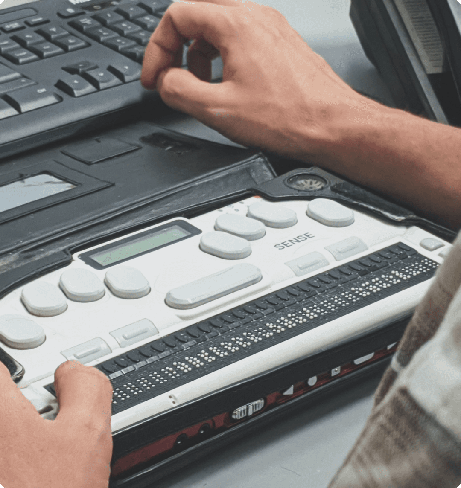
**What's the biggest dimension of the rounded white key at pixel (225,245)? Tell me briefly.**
Estimated 27 mm.

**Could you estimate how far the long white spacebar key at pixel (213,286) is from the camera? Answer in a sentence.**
It's 530 mm away.

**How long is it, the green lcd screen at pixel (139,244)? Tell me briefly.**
Roughly 62 mm.

